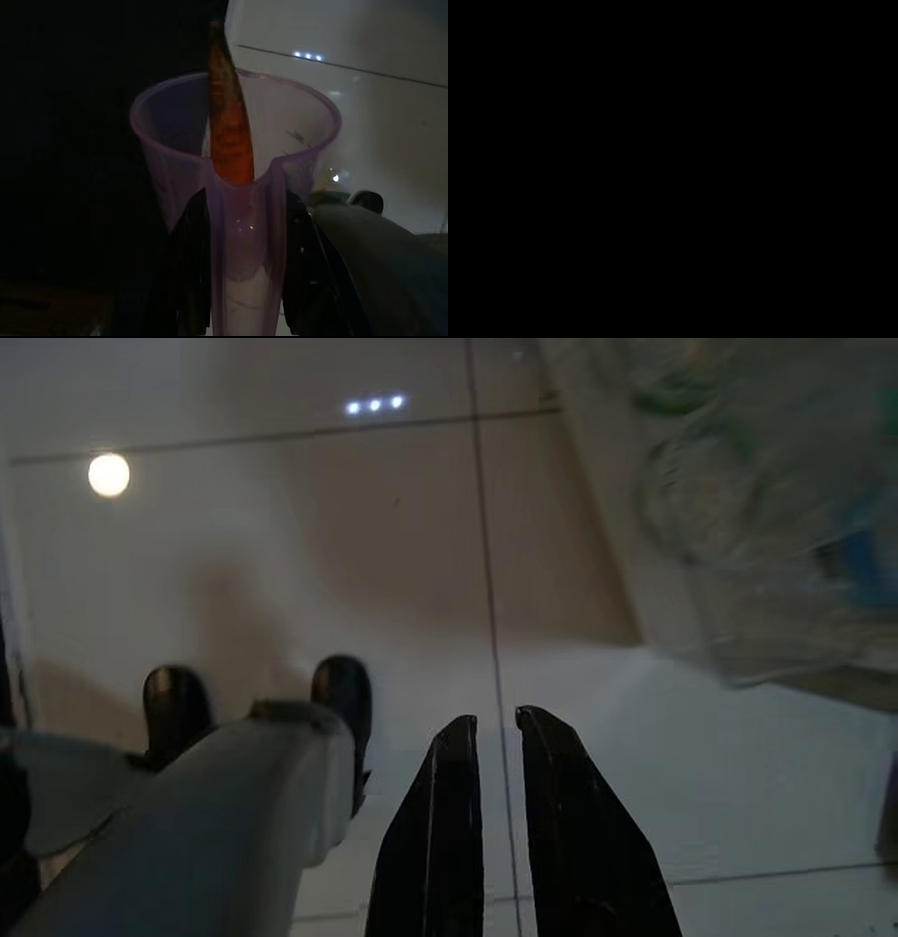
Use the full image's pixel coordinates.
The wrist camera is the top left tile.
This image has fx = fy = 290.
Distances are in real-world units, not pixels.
The straight-line distance between point (261, 43) and point (314, 55) is 11.4 cm.
Point (362, 312) lies at roughly 6.2 cm from the camera.
Along the camera's viewing axis, point (246, 158) is 13.6 cm out.
Measured in 3D, the distance from point (245, 323) to point (278, 245) is 3.5 cm.
